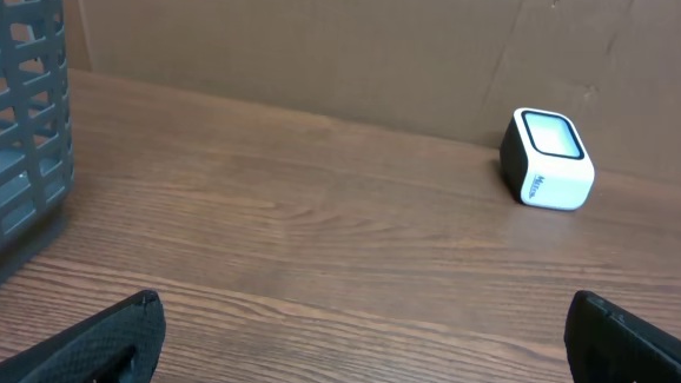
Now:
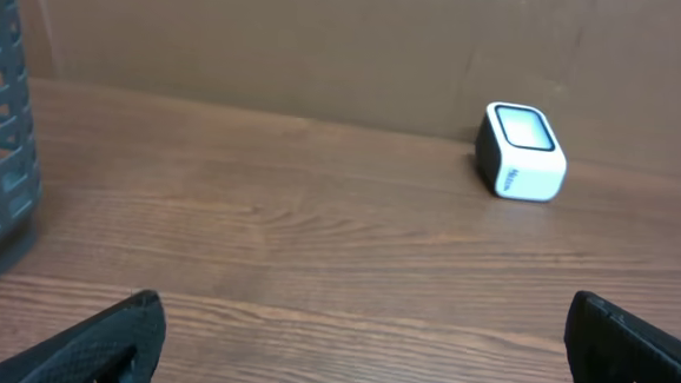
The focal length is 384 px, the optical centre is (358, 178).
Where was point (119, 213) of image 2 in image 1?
[146, 203]
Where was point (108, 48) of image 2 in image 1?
[140, 43]
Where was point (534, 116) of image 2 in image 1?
[562, 123]
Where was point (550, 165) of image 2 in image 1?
[578, 174]
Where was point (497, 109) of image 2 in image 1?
[524, 114]
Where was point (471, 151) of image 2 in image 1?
[496, 156]
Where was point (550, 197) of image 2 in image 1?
[577, 206]
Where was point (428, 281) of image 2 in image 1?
[450, 285]
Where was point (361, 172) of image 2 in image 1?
[383, 173]
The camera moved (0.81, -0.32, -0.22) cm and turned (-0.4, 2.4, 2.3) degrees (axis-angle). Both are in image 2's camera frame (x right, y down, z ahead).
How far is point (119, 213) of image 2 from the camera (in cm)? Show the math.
Match in image 1: (146, 203)
Lens distortion: small
Without the rotation = (146, 203) rotated by (0.4, -2.4, -2.3) degrees = (126, 210)
Disparity in x = 126 - 119 = 7 px, too small to triangulate
Depth: about 35.9 cm
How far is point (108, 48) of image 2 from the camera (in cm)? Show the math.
Match in image 1: (140, 43)
Lens distortion: small
Without the rotation = (140, 43) rotated by (0.4, -2.4, -2.3) degrees = (112, 46)
Disparity in x = 112 - 108 = 4 px, too small to triangulate
Depth: about 60.3 cm
